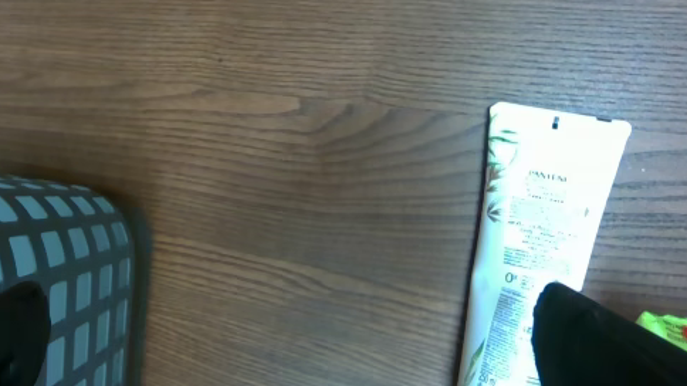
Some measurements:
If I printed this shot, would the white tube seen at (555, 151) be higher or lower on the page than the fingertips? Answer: Higher.
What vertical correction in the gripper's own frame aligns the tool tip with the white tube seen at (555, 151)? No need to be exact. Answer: Down by 5cm.
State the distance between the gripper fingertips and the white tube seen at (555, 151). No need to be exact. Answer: 25cm.
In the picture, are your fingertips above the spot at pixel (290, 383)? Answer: Yes.
